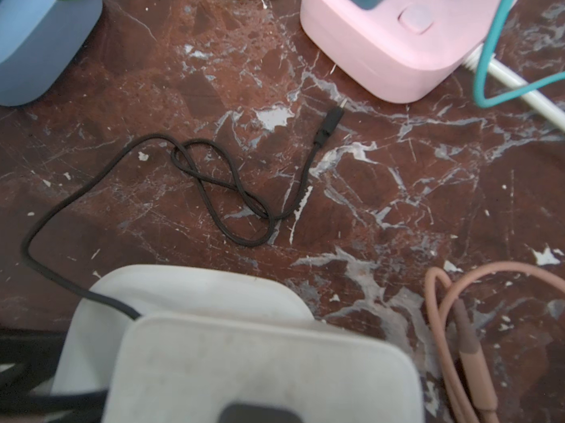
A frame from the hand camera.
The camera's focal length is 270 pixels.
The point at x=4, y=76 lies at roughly 12.3 centimetres from the camera.
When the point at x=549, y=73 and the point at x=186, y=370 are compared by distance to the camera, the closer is the point at x=186, y=370.
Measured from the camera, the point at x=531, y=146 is 17.1 centimetres away.
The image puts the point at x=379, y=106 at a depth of 16.8 centimetres.
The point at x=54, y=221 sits 13.1 centimetres from the camera.
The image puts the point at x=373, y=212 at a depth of 15.2 centimetres.
